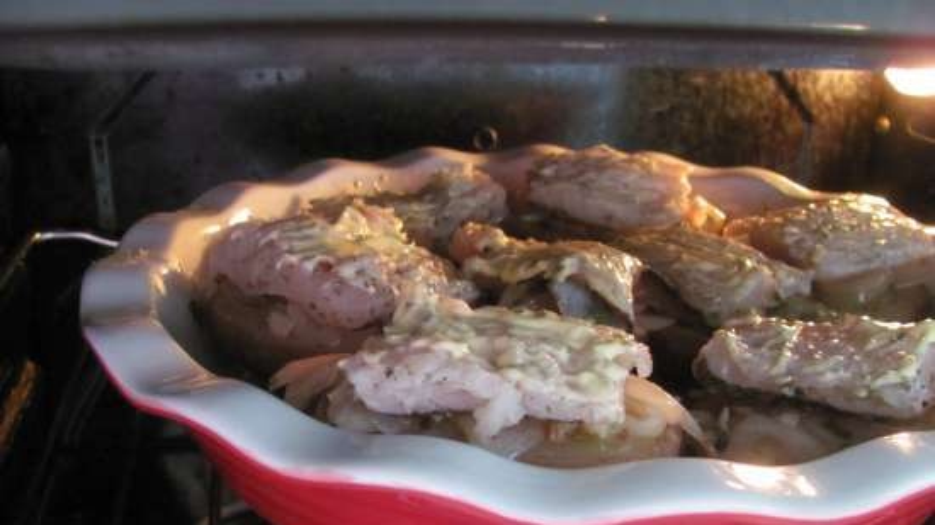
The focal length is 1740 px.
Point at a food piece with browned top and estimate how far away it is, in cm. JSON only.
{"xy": [497, 367], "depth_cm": 50.8}
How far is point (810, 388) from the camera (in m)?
0.552
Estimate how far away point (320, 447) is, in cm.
48.5
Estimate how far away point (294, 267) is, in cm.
58.9
